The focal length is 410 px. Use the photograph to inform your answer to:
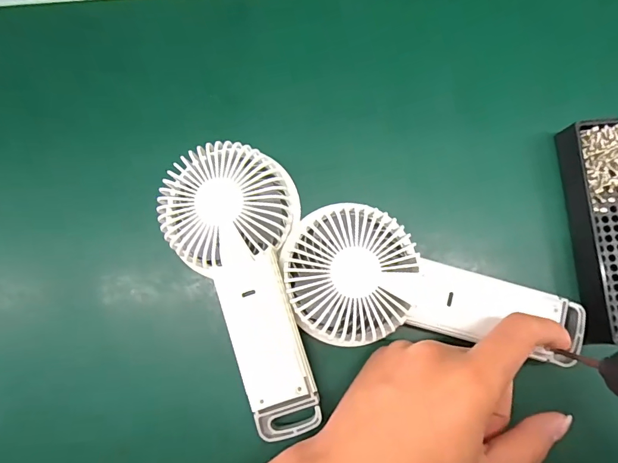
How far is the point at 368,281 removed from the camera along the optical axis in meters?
0.23

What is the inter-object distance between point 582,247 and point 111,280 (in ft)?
1.03

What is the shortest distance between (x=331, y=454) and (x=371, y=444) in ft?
0.07

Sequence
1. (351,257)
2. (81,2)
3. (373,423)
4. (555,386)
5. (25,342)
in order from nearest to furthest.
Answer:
(373,423)
(351,257)
(555,386)
(81,2)
(25,342)

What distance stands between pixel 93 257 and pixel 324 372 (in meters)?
0.18

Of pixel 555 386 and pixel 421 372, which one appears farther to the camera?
pixel 555 386

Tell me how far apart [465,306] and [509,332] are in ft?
0.12

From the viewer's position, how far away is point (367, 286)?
0.23 meters

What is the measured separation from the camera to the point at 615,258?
0.831 ft

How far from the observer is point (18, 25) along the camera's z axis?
32.2 cm

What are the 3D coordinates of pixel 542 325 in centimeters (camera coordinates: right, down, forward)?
(11.7, 4.7, 20.6)

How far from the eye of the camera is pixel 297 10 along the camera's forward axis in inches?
12.07

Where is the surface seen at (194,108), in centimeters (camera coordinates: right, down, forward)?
(-8.4, -9.1, 30.2)

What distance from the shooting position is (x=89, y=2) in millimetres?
318

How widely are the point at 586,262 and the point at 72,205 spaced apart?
34.4cm

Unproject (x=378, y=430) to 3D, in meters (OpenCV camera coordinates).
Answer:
(0.033, 0.095, 0.196)

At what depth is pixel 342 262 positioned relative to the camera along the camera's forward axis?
232 millimetres

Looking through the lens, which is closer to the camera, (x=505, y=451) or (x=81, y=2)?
(x=505, y=451)

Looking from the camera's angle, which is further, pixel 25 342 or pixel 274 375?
pixel 25 342

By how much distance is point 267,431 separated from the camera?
241 millimetres

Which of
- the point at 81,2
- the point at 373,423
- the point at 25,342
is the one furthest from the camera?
the point at 25,342

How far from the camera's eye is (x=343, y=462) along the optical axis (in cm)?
19.5

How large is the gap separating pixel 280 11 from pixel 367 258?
7.85 inches
